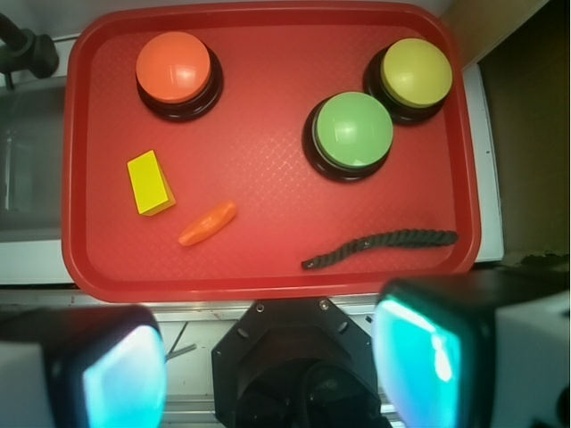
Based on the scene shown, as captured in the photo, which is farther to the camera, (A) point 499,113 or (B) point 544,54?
(A) point 499,113

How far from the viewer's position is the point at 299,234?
0.957 ft

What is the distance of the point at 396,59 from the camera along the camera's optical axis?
274 mm

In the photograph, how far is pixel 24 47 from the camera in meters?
0.267

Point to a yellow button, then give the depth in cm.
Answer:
[416, 74], 27.2 cm

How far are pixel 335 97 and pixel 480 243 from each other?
0.199 m

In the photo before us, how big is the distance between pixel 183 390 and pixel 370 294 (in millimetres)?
207

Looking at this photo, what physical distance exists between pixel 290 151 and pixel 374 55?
0.463ft

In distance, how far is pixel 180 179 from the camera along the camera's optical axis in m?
0.293

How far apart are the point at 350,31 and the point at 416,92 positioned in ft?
0.344

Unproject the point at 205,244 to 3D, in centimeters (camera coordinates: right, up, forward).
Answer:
(-6.4, -2.6, 28.9)

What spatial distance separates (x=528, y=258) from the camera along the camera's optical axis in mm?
271

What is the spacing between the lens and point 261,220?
29.2cm

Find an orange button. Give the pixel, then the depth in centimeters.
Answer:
(175, 70), 26.7 centimeters

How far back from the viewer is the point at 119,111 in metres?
0.297

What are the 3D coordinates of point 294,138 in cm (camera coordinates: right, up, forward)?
(2.4, 8.1, 29.9)

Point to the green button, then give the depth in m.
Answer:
(353, 133), 0.265 m

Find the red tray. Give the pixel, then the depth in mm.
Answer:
(268, 98), 301 mm

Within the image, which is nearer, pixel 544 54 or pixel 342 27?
pixel 544 54

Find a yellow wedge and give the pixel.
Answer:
[149,182]

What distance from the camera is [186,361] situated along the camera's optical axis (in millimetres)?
283
